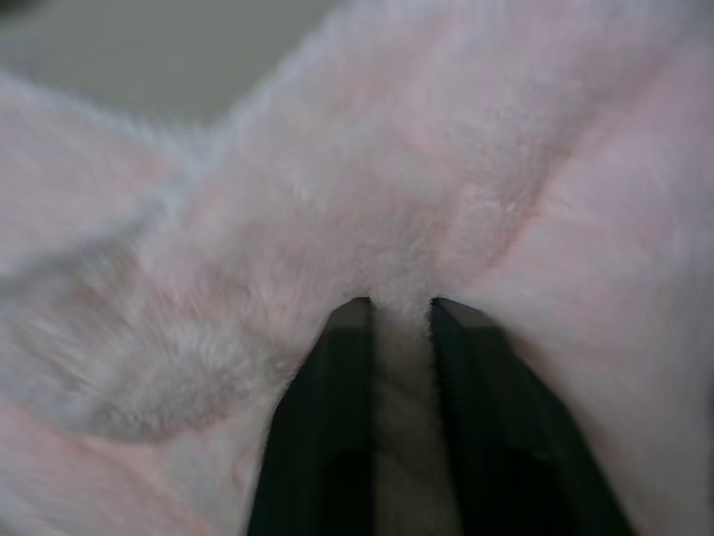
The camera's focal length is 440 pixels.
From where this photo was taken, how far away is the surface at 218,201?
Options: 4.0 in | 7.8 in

4.0 in

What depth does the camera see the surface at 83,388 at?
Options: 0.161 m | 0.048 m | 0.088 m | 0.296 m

0.088 m

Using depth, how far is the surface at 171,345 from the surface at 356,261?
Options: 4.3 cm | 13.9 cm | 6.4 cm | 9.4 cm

4.3 cm

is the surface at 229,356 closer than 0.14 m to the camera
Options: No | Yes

Yes

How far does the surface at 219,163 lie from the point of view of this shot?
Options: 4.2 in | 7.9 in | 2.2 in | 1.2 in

4.2 in

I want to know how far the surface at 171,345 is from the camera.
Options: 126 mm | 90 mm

90 mm

